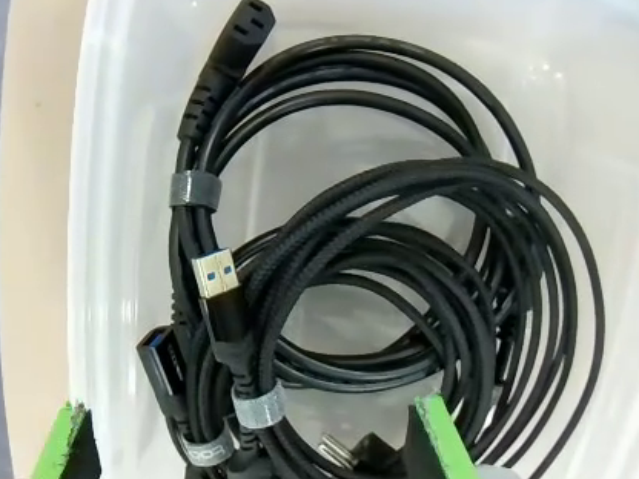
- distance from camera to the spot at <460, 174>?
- 18.7cm
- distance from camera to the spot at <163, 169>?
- 21.2cm
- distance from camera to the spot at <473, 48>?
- 24.2cm
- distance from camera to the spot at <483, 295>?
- 21.2cm
